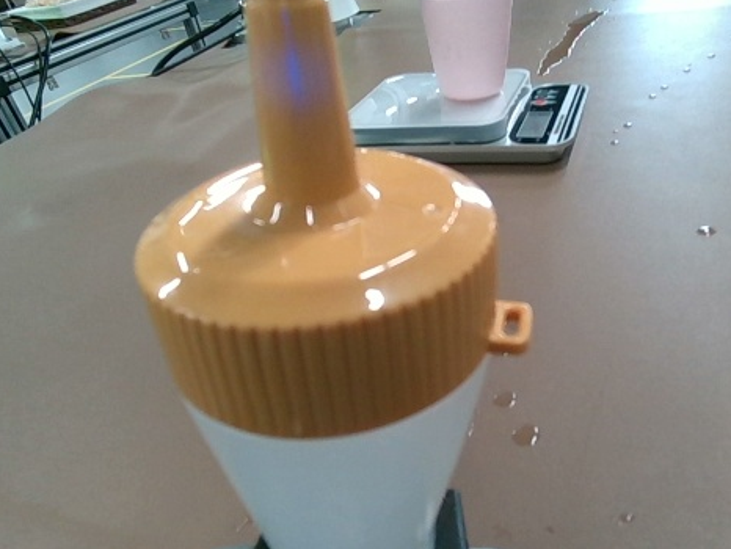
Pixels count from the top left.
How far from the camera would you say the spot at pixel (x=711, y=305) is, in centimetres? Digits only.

30.1

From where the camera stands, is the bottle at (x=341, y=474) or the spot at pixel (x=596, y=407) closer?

bottle at (x=341, y=474)

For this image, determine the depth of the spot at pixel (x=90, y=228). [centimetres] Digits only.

53.1

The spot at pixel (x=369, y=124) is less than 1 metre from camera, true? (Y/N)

Y.

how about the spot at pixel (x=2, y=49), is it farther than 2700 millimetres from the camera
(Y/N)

N.

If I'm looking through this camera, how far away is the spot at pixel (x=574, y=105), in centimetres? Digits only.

51.5

